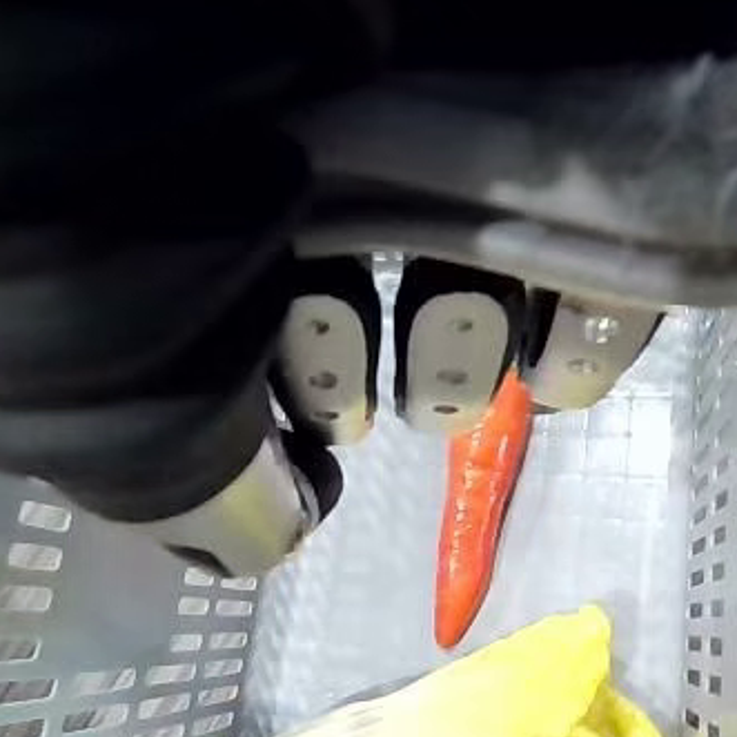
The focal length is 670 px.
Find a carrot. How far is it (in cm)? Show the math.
Pixel: (488, 453)
Edge pixels: (446, 501), (501, 516)
Size in pixels = √((501 - 446)² + (516 - 501)²) = 57 px
True size ≈ 2.8 cm
Depth = focal length · true size / size in pixels = 670 · 2.8 / 57 = 32.9 cm
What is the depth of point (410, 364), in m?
0.103
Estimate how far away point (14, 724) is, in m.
0.230
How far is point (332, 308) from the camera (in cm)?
9.0
